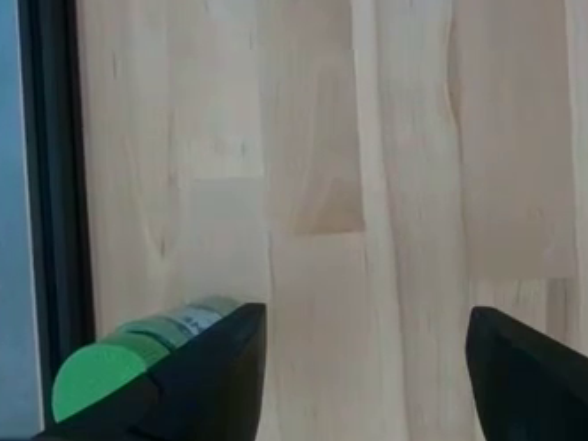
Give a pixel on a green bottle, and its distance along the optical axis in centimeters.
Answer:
(110, 372), 20.1 centimeters

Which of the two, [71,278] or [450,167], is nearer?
[450,167]

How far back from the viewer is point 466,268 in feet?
0.818

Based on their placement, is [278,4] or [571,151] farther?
[278,4]

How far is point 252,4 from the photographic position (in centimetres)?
28.8

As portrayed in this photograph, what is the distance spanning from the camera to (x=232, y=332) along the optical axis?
9.0 centimetres

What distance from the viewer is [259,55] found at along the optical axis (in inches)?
11.24

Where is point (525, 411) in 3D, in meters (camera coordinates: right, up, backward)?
(0.033, -0.027, -0.080)

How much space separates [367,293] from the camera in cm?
26.5

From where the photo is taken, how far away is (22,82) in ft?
1.037

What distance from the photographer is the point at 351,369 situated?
0.266 m

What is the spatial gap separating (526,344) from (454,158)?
0.179 meters

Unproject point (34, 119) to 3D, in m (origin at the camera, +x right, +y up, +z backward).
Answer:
(-0.138, 0.054, -0.311)

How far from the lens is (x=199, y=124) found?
29.6 cm

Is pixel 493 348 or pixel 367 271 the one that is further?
pixel 367 271

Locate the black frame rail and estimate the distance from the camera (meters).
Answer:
(68,140), 0.309 meters

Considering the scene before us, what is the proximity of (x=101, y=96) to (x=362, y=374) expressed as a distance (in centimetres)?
20.0

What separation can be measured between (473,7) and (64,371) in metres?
0.223

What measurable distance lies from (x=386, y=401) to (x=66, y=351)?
0.168 metres
